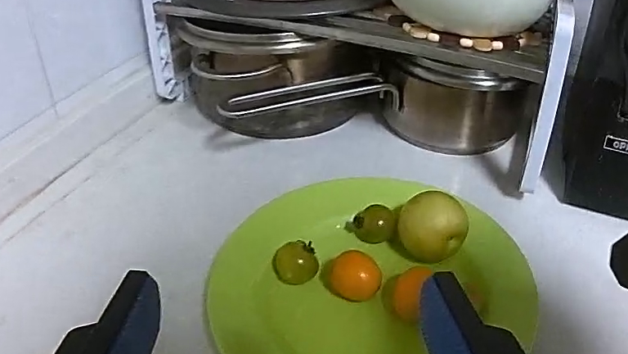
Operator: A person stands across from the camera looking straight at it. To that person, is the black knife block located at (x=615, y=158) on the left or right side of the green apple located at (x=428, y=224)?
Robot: Left
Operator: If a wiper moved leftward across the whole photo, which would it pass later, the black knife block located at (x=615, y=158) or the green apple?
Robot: The green apple
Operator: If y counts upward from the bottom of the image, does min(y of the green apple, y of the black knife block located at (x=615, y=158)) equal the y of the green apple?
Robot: Yes
